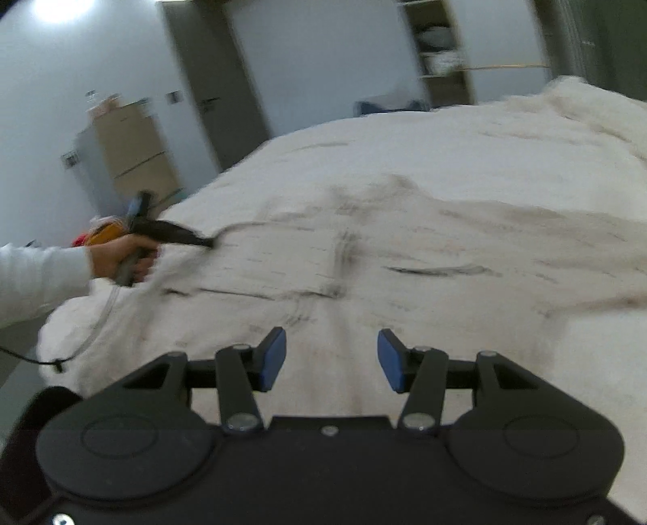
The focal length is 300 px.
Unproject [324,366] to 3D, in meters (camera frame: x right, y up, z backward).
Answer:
(-0.006, -0.087, -0.265)

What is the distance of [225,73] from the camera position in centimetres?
222.9

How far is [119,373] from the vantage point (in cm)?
32.2

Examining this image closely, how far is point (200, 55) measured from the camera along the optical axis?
1.999m

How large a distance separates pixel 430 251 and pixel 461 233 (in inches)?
2.12

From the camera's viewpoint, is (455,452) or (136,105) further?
(136,105)

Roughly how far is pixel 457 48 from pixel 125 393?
7.082 ft

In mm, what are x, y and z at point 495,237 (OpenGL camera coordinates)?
(204, 42, -331)

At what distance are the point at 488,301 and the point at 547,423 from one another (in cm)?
24.1

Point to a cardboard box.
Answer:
(134, 149)

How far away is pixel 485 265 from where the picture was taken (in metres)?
0.302

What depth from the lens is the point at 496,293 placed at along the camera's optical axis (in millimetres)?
267

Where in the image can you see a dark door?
(218,81)

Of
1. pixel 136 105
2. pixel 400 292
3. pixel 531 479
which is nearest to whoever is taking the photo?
pixel 531 479

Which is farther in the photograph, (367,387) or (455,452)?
(367,387)

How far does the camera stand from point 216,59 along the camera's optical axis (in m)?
2.137

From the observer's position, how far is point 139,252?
46.1 centimetres

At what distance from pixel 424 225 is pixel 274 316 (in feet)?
0.772

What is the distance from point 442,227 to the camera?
387mm

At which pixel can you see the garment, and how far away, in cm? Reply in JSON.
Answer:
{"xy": [364, 258], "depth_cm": 38.8}
